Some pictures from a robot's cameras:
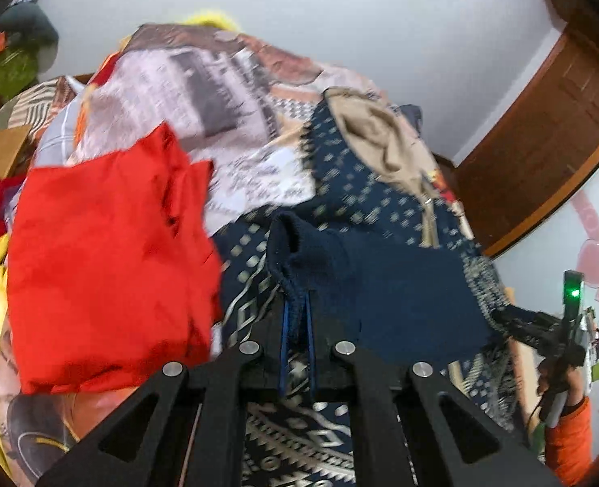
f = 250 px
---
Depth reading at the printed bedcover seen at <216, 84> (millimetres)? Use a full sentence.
The picture puts the printed bedcover seen at <216, 84> at a depth of 301 mm.

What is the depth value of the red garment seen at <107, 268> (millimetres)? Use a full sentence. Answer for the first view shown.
The depth of the red garment seen at <107, 268> is 158 mm.

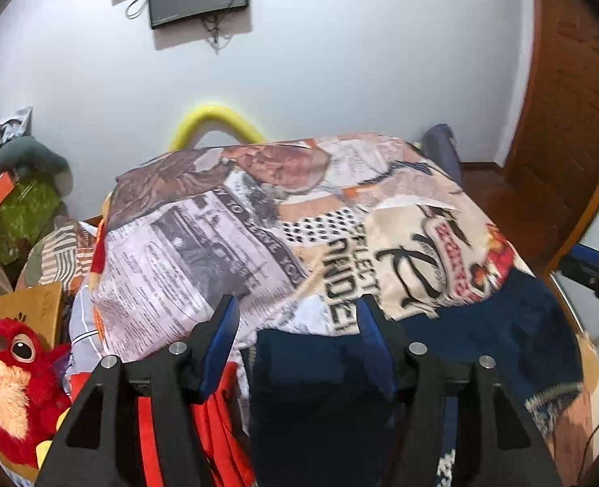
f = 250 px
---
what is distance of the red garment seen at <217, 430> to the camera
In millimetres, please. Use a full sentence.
From the lens, the red garment seen at <217, 430> is about 173 mm away.

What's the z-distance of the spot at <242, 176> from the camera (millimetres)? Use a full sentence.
The distance from the camera to the spot at <242, 176> is 404 mm.

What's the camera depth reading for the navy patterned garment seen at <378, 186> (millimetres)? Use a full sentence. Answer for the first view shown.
The navy patterned garment seen at <378, 186> sits 301 mm from the camera.

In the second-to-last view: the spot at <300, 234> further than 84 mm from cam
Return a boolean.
true

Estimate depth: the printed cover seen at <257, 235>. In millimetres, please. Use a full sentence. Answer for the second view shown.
The printed cover seen at <257, 235> sits 352 mm from the camera.

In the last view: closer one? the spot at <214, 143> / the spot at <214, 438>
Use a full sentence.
For the spot at <214, 143> versus the spot at <214, 438>, closer to the camera is the spot at <214, 438>.

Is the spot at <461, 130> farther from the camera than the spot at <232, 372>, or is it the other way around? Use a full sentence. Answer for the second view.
Seen from the camera, of the spot at <461, 130> and the spot at <232, 372> the further one is the spot at <461, 130>.

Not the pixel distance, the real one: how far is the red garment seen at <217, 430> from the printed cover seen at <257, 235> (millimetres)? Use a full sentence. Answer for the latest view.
Taking depth into account, the red garment seen at <217, 430> and the printed cover seen at <257, 235> are 257 mm apart.

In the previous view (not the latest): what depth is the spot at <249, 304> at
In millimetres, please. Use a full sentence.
The spot at <249, 304> has a depth from the camera of 185 mm.

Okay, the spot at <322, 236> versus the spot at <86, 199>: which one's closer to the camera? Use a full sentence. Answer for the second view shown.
The nearer to the camera, of the spot at <322, 236> and the spot at <86, 199>, is the spot at <322, 236>.

